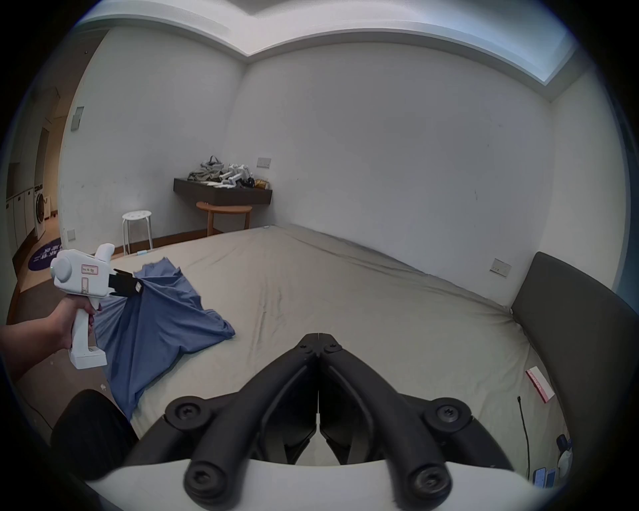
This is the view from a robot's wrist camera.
Depth-wise, the surface at column 347, row 124 exceeds the surface at column 467, row 359 by 75.1 cm.
From the lens, the surface at column 286, row 201 is about 163.1 cm away.
The estimated depth of the surface at column 294, row 301 from the camera is 63.0 cm.
Between the surface at column 343, row 318 and the surface at column 294, row 301, the distance is 17.7 cm.
The surface at column 403, row 271 is at a depth of 113.9 cm.
The distance of the surface at column 403, row 271 from the surface at column 465, row 260 is about 50.0 cm.
The surface at column 343, row 318 has a depth from the camera of 60.3 cm.
As far as I can tell, the surface at column 465, row 260 is 107.6 cm from the camera.
